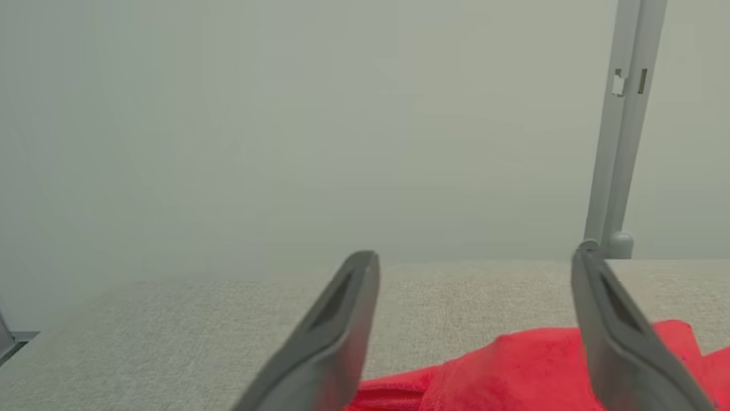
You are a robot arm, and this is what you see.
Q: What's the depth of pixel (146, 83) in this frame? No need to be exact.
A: Approx. 0.71 m.
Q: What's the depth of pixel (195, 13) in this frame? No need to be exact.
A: Approx. 0.67 m.
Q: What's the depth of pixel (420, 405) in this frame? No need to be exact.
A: Approx. 0.24 m.
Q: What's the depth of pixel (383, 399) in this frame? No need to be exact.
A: Approx. 0.25 m.
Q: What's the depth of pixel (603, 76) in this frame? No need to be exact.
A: Approx. 0.63 m.
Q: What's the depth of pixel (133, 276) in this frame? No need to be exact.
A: Approx. 0.83 m.
